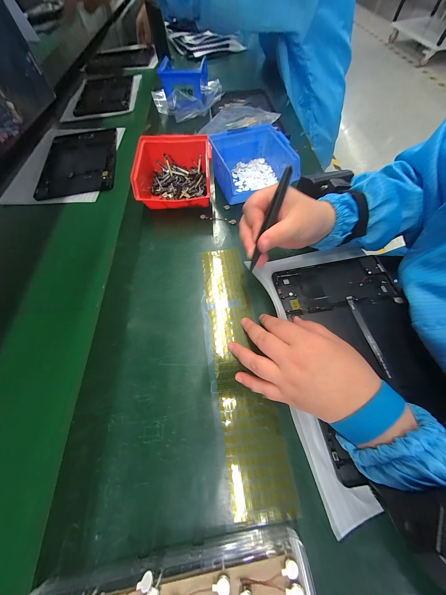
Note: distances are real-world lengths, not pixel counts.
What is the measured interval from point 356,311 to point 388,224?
4.73 inches

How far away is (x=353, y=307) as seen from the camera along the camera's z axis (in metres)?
0.246

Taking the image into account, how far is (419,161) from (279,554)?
1.397 ft

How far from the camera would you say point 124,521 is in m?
0.165

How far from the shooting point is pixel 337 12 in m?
0.434

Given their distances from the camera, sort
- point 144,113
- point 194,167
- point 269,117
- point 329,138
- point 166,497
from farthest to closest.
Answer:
point 329,138 > point 144,113 > point 269,117 > point 194,167 > point 166,497

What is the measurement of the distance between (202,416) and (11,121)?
32.5cm

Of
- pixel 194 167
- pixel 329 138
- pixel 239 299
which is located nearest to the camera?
pixel 239 299

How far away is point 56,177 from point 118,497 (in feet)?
1.827

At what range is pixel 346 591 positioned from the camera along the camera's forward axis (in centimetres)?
15.0

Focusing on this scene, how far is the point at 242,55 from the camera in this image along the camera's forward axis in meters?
0.694

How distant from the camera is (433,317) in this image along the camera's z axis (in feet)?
0.632

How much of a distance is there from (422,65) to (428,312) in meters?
2.580

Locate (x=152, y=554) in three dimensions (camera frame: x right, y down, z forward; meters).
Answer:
(-0.059, 0.214, 0.156)

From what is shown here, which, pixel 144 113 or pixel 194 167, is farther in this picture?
pixel 144 113

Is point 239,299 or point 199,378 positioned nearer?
point 199,378

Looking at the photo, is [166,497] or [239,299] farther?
[239,299]

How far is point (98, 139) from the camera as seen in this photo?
46.1 cm

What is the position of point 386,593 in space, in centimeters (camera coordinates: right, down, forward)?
(13.1, 23.5, 14.9)

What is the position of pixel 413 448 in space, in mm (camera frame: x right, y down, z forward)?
(133, 105, 131)

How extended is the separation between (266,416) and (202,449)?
0.242 feet

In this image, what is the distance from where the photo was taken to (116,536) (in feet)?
0.528

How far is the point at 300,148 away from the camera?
412 millimetres
